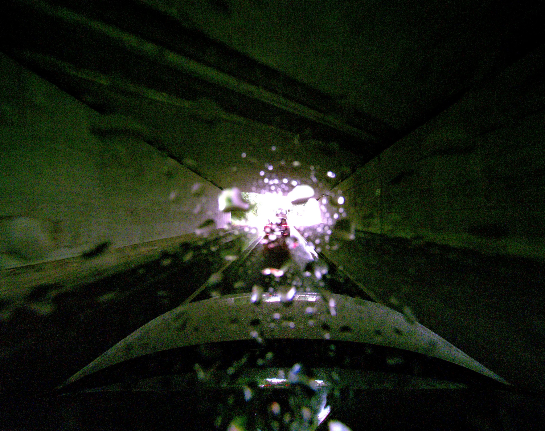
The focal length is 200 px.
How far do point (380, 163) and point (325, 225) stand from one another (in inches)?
551

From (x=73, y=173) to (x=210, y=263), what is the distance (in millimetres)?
6030

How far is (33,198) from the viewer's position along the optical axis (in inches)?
242

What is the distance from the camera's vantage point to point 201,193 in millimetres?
19284

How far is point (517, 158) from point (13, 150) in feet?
45.6

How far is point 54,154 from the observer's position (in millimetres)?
6804

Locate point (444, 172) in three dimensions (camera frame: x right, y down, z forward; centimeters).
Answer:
(665, -162, 805)

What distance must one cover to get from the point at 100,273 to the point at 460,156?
1212 cm

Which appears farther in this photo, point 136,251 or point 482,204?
point 136,251

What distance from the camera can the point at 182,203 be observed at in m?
15.5

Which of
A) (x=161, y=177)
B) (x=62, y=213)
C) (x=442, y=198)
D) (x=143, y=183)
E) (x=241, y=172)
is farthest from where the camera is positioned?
(x=241, y=172)

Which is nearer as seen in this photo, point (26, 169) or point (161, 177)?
point (26, 169)

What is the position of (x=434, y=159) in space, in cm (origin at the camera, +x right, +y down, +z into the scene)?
(661, -225, 850)

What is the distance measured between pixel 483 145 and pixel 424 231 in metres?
4.05

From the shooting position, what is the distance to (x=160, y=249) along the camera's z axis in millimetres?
9063

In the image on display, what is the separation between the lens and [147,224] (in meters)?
11.4

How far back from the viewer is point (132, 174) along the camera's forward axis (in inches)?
406

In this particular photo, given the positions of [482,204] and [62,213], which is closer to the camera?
[482,204]

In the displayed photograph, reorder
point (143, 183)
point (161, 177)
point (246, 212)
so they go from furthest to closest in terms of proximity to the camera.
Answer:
point (246, 212) → point (161, 177) → point (143, 183)

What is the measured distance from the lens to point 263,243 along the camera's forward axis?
11971mm

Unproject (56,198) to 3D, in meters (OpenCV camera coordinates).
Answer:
(-7.33, -0.51, 6.82)

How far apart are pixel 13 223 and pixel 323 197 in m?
29.6

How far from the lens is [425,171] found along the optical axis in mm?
9119
